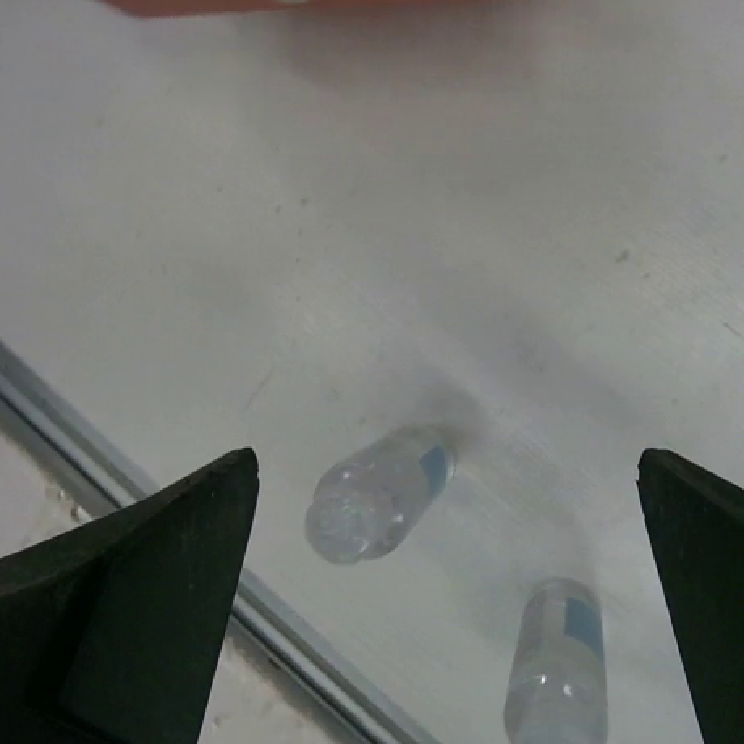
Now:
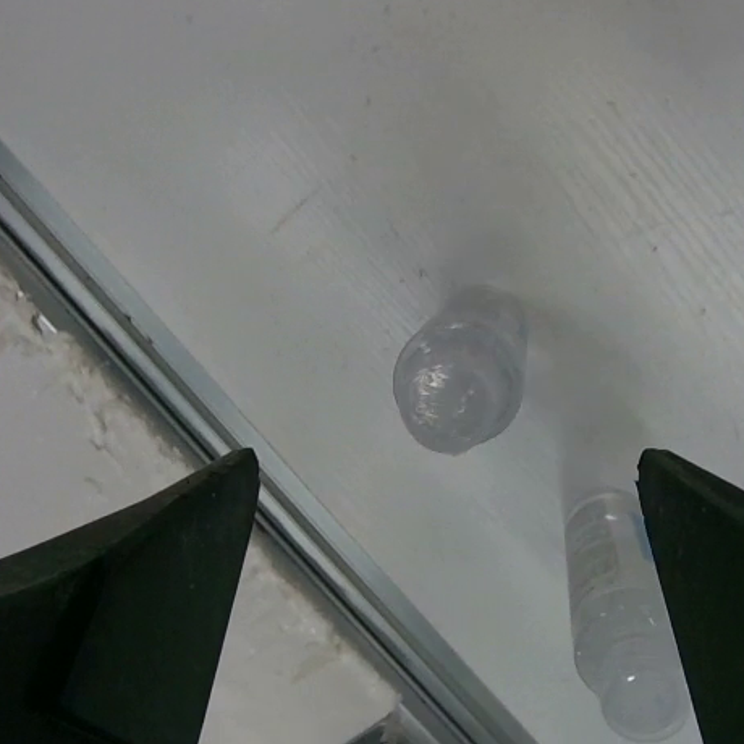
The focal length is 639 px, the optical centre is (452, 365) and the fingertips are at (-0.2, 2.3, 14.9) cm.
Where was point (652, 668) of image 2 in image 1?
[563, 727]
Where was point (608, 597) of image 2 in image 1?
[528, 671]
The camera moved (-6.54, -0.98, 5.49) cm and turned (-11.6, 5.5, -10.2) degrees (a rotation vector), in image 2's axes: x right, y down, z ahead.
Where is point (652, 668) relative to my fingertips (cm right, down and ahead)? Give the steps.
Match in image 1: (563, 727)
Lens distortion: small
Corrected for the turn = (563, 727) rotated by (11.6, -5.5, 10.2) degrees = (445, 577)
Disparity in x = 445 - 652 = -207 px
Pixels from centre = 445 - 452 = -7 px
Depth = (focal length · move right - pixels from centre · move ahead) / disparity = (639 · (-6.54) - (-7) · 5.49) / (-207) = (-4179.06 - (-38.43)) / (-207) = -4140.63 / (-207) = 20.0 cm
Right of the camera = (x - centre x) · depth / focal length = (652 - 452) · 20.0 / 639 = 6.3 cm
Down from the camera = (y - centre y) · depth / focal length = (668 - 365) · 20.0 / 639 = 9.5 cm
Offset = (right, down, depth) - fingertips = (6.3, 9.5, 20.0) - (-0.2, 2.3, 14.9) = (6.5, 7.2, 5.1) cm
Is that point where the fingertips would close? no
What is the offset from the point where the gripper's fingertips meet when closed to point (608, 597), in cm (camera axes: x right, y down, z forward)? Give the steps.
Match in image 1: (528, 671)
Lens distortion: small
Corrected for the turn = (528, 671) rotated by (11.6, -5.5, 10.2) degrees = (423, 527)
Disparity in x = 423 - 608 = -185 px
Pixels from centre = 423 - 452 = -29 px
Depth = (focal length · move right - pixels from centre · move ahead) / disparity = (639 · (-6.54) - (-29) · 5.49) / (-185) = (-4179.06 - (-159.21)) / (-185) = -4019.85 / (-185) = 21.7 cm
Right of the camera ≈ 5.4 cm
Down from the camera ≈ 8.0 cm
Offset = (right, down, depth) - fingertips = (5.4, 8.0, 21.7) - (-0.2, 2.3, 14.9) = (5.6, 5.7, 6.8) cm
Is that point where the fingertips would close? no
